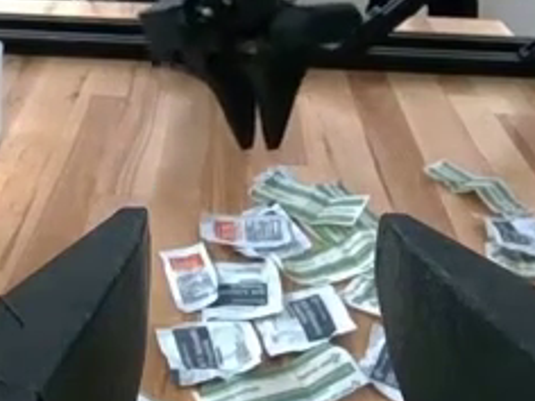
Measured across, the small white packet at pixel [248, 282] comes to 3.9 centimetres.
Of the small white packet at pixel [248, 282] and the green-and-white strip at pixel [279, 393], nearest the camera position is the green-and-white strip.
